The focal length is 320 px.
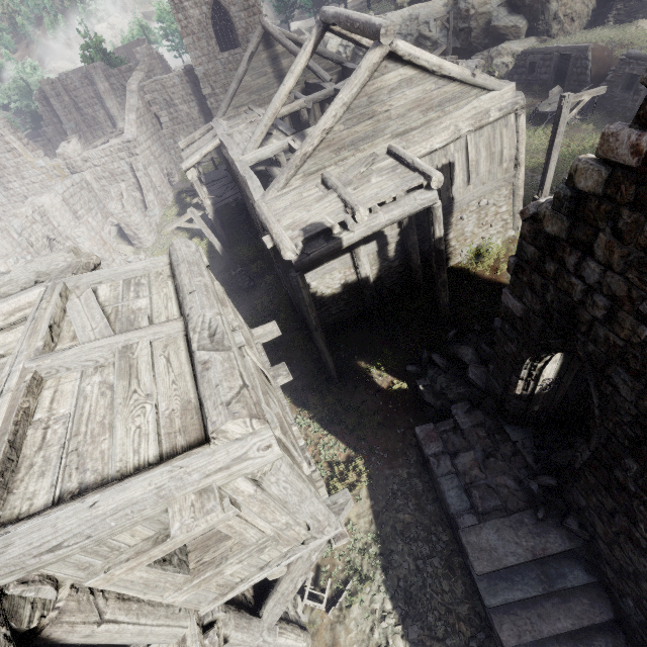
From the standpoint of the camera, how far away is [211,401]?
3.06 m

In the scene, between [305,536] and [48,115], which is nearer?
[305,536]

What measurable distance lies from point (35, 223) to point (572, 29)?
140ft

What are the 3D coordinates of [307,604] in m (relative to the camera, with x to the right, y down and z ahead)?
(-0.38, 6.80, 7.84)

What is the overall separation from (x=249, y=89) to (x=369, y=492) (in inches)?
870

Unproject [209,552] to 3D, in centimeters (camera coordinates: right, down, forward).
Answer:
(-138, 277, 391)

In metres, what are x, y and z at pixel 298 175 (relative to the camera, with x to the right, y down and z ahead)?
(-0.75, -4.46, 9.73)

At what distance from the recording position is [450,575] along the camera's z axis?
7.81 m

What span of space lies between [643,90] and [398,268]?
17993mm

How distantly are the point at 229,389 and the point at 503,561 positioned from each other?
24.1ft

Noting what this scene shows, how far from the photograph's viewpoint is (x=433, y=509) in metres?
8.77

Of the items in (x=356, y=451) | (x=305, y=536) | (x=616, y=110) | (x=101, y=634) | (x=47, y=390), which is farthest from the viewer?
(x=616, y=110)

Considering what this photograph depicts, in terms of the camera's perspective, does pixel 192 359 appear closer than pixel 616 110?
Yes

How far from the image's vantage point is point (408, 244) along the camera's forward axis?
12.1 metres

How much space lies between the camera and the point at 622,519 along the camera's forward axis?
18.1 ft

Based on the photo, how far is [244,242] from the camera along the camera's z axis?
19047mm

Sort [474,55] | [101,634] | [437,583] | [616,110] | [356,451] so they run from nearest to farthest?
1. [101,634]
2. [437,583]
3. [356,451]
4. [616,110]
5. [474,55]

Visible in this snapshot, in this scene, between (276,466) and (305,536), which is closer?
(276,466)

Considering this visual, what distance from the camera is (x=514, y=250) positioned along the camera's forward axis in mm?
13062

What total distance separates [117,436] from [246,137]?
15.4 metres

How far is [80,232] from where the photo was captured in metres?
17.8

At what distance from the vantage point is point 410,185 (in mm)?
8859

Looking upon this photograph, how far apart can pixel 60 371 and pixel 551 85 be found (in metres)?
31.3
